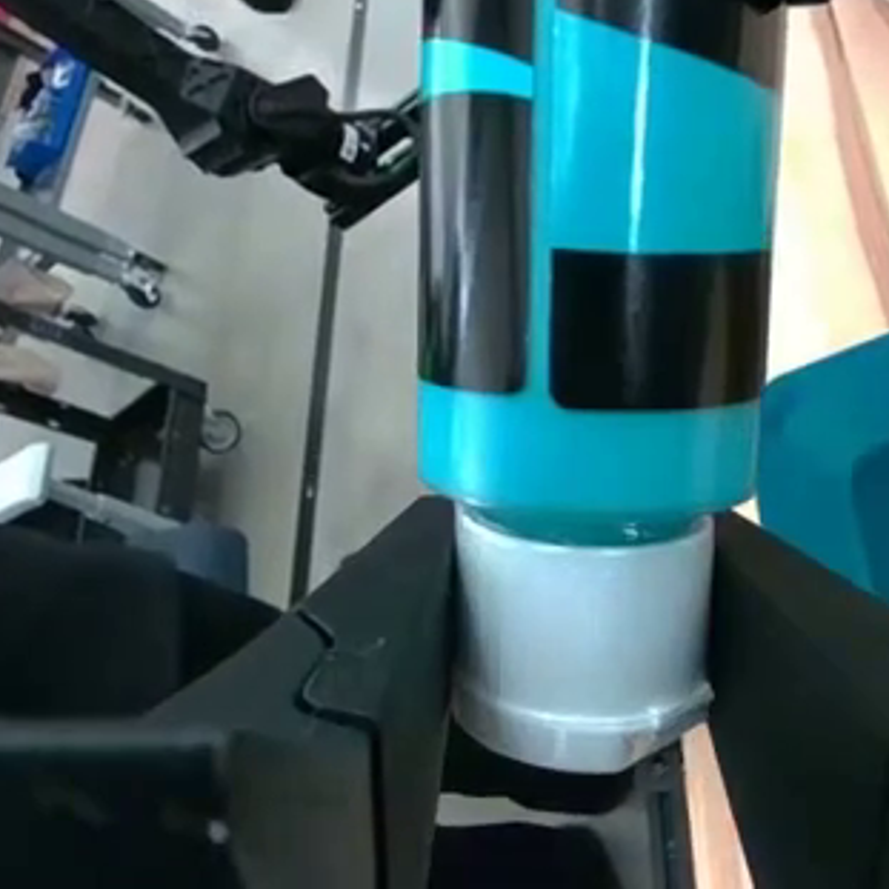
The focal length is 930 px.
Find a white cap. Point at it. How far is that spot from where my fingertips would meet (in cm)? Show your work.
Where the fingertips would meet: at (576, 538), depth ≈ 10.9 cm
White cap: at (584, 616), depth ≈ 8.5 cm
Forward = object depth - fingertip depth = 8.5 - 10.9 = -2.4 cm
Right of the fingertips ≈ -0.2 cm
Down from the fingertips ≈ 0.3 cm
Total distance = √(forward² + right² + down²) = √((-2.4)² + (-0.2)² + 0.3²) = 2.4 cm
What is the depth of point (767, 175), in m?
0.086
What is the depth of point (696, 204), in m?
0.080
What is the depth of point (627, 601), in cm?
8.5
